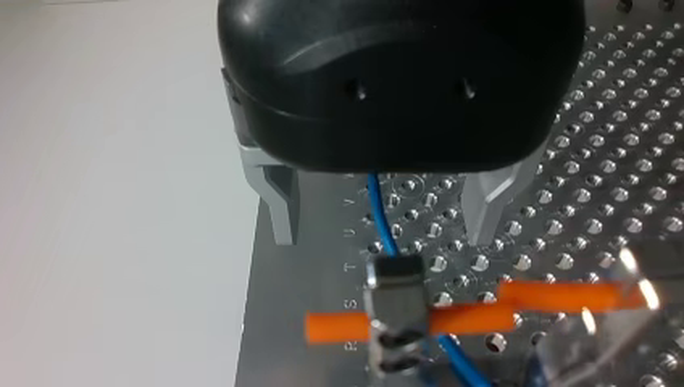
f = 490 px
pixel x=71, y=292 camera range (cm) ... 26.8
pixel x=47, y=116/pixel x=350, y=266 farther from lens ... pixel x=47, y=116
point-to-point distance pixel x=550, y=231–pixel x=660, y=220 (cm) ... 5.7
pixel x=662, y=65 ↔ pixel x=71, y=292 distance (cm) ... 38.8
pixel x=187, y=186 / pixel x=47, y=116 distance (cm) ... 14.4
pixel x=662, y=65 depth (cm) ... 32.3
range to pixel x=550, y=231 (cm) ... 24.7
